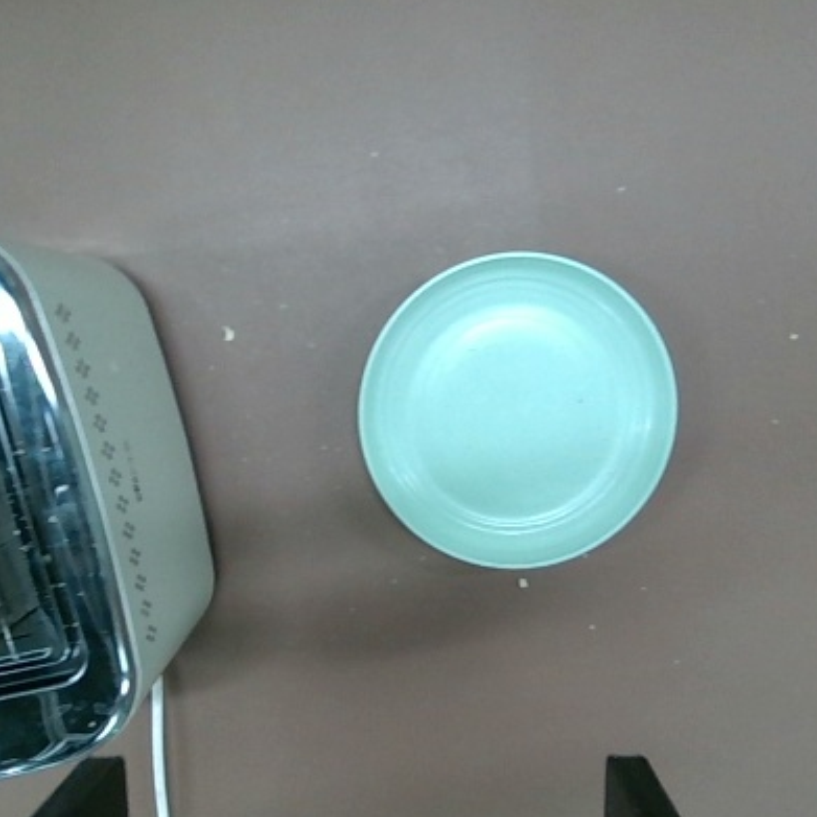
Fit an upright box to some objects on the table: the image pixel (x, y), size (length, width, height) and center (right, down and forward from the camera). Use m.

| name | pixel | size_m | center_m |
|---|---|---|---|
| mint green plate | [517, 410] | [0.195, 0.194, 0.020] | [0.070, 0.003, 0.522] |

